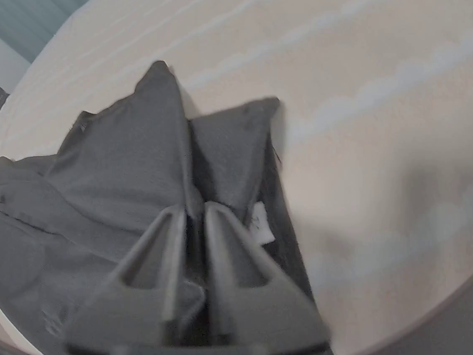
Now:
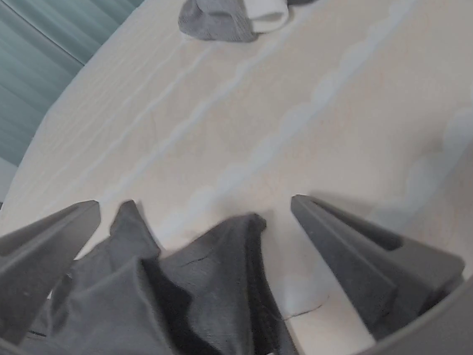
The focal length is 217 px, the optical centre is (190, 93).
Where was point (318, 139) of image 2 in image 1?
[338, 33]
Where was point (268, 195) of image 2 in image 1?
[288, 62]
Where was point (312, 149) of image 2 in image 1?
[331, 38]
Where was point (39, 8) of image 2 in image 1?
out of view
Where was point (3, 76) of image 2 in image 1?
out of view
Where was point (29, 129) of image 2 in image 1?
[50, 29]
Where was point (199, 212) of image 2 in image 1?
[227, 71]
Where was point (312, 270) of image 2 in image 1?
[314, 114]
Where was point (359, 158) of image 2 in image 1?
[366, 49]
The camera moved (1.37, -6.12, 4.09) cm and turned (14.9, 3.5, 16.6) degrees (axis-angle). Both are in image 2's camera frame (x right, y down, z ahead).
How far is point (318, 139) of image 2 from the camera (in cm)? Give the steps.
Same point in image 1: (338, 33)
Lens distortion: too large to triangulate
Estimated depth: about 11.4 cm
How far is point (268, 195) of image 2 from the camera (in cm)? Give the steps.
Same point in image 1: (288, 62)
Lens distortion: too large to triangulate
Estimated depth: about 11.6 cm
